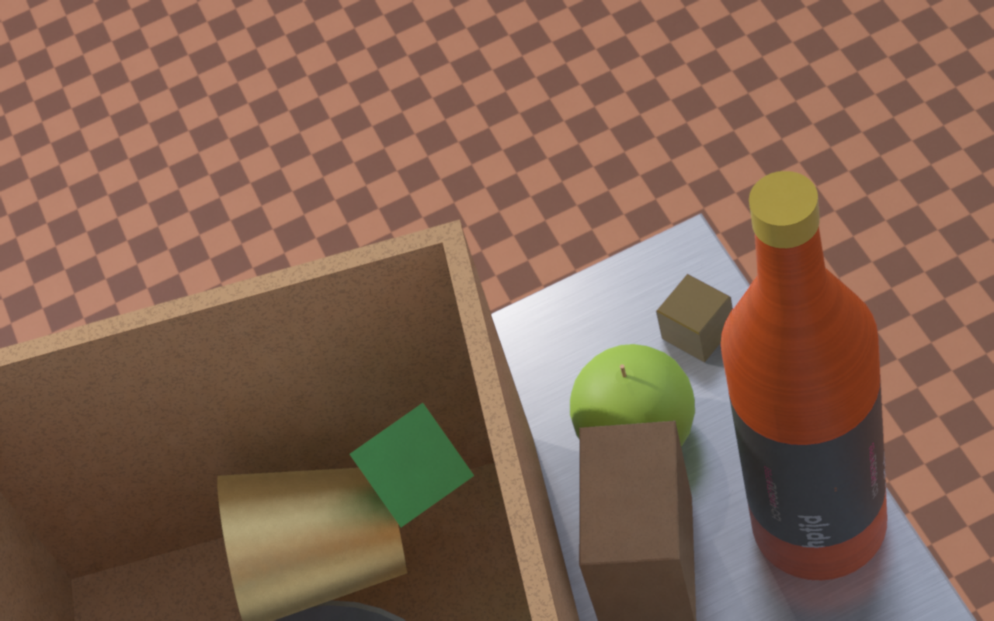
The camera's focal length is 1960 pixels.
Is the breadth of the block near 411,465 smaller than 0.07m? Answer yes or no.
Yes

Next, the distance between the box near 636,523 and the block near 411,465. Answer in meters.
0.12

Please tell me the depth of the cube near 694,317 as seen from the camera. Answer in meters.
1.16

